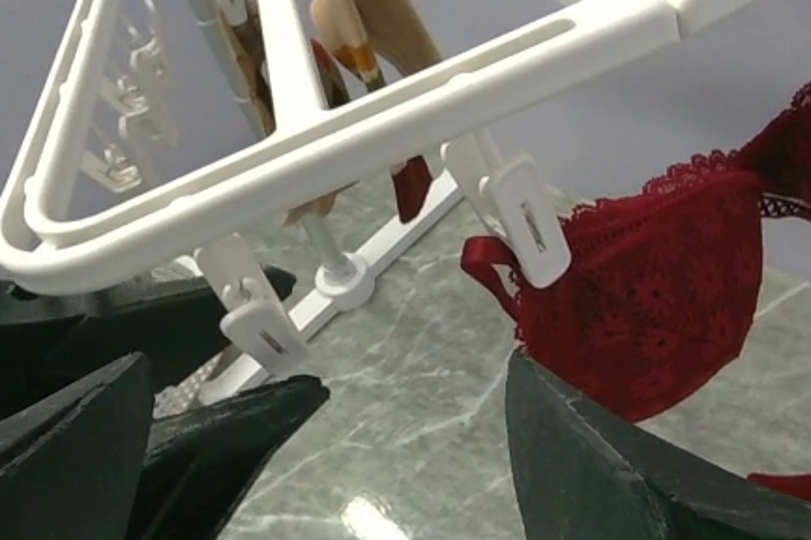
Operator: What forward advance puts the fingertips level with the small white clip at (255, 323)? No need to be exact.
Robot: 4 cm
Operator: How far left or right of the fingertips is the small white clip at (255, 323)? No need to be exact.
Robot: 2 cm left
